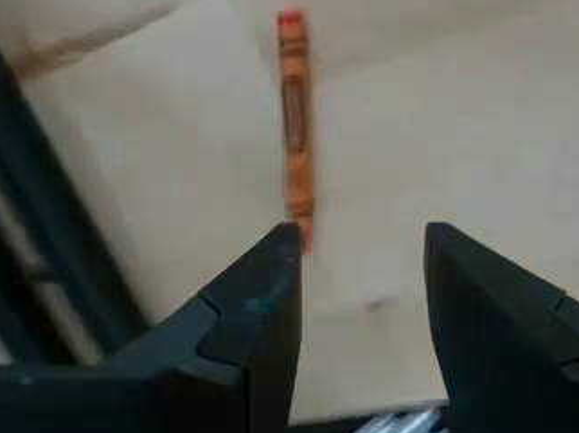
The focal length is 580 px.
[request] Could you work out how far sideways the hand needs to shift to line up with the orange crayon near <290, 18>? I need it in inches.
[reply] 0.8 in left
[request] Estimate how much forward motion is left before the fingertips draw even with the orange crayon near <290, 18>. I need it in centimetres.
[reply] Roughly 10.5 cm
